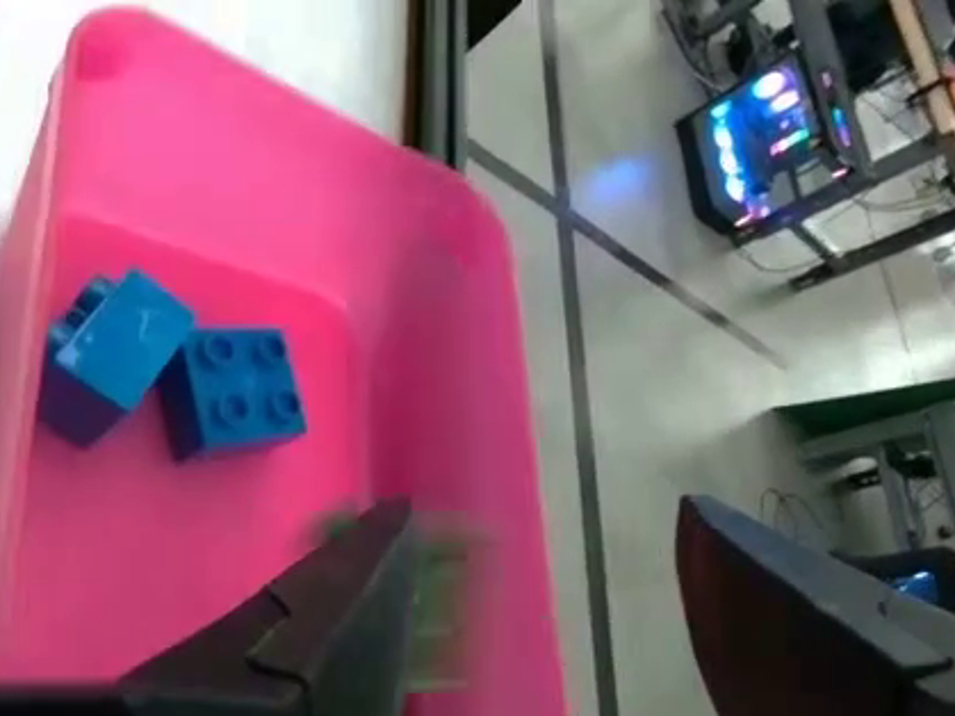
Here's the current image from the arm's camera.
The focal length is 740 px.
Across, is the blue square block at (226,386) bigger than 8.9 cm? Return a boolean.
False
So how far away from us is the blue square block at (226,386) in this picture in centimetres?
In camera coordinates, the blue square block at (226,386) has a depth of 20.0 cm.
